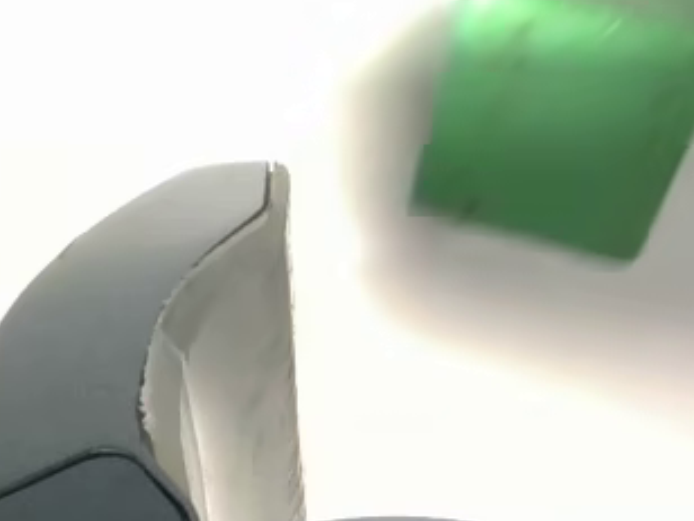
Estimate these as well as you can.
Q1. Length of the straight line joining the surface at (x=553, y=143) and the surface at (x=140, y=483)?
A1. It comes to 95mm.

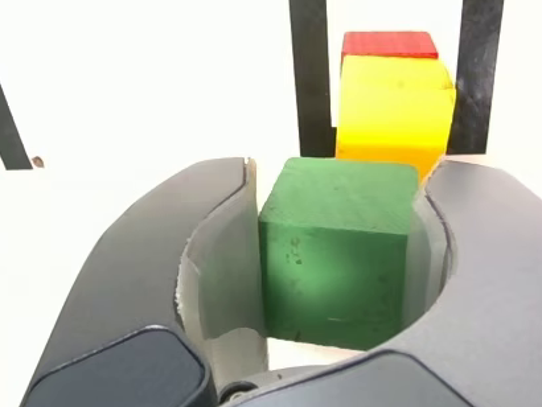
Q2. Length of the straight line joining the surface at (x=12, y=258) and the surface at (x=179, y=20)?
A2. It comes to 218mm.

